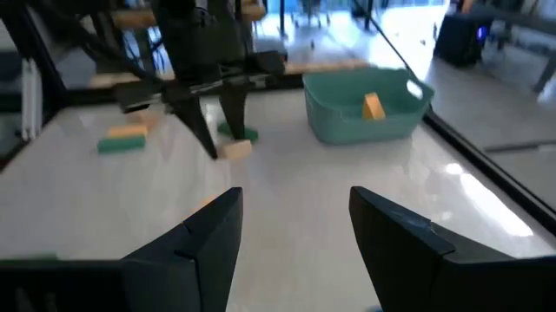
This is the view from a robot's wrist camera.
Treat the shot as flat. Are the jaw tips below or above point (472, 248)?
above
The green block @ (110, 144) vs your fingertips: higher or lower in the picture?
higher
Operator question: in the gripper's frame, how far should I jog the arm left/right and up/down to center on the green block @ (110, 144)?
left by 28.1 cm, down by 9.2 cm
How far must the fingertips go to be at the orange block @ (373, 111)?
approximately 44.3 cm
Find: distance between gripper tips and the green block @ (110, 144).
approximately 45.0 cm
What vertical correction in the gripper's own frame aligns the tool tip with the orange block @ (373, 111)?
down by 5.2 cm
